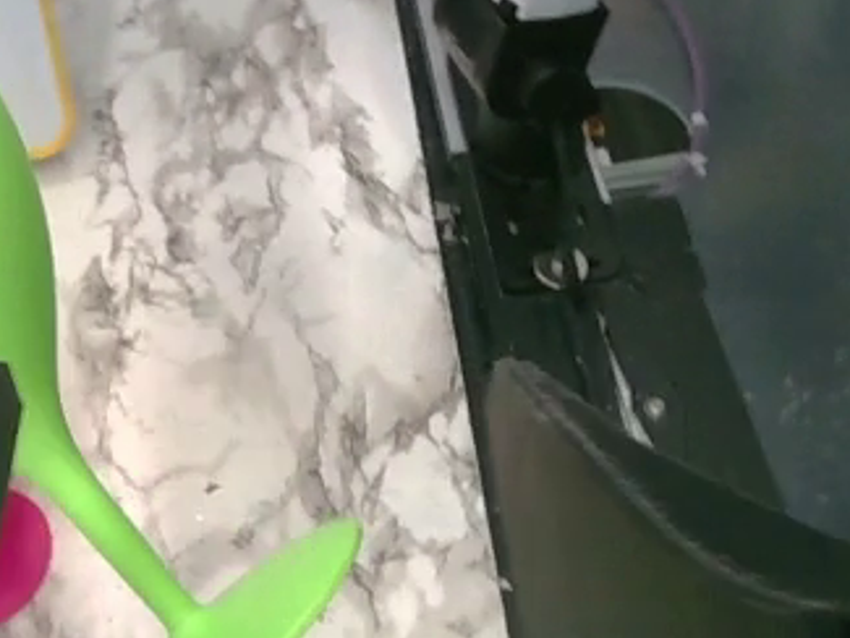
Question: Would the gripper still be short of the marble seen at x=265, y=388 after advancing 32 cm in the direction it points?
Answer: No.

